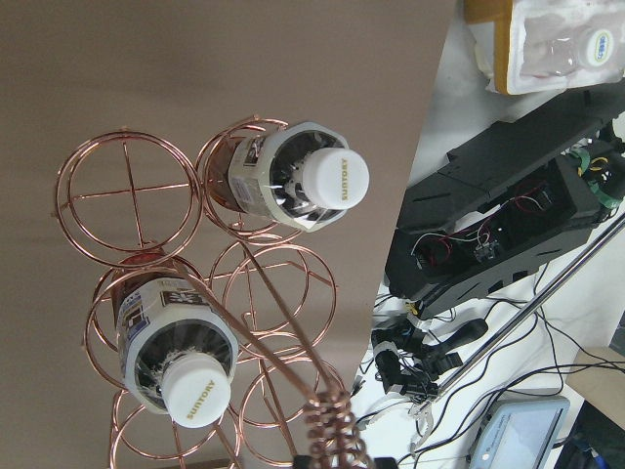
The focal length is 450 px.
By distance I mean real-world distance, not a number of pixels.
The vector from the point at (504, 271) to the point at (347, 267) has a length of 221 mm.
The distance between the camera and the point at (246, 51) comes out to 465 mm.
When the point at (34, 440) and the point at (504, 271) are compared by distance to the camera, the closer is the point at (34, 440).
From the viewpoint of this photo, the point at (80, 176) is 456 mm away.
As far as I can tell, the point at (134, 40) is 430 mm from the camera.
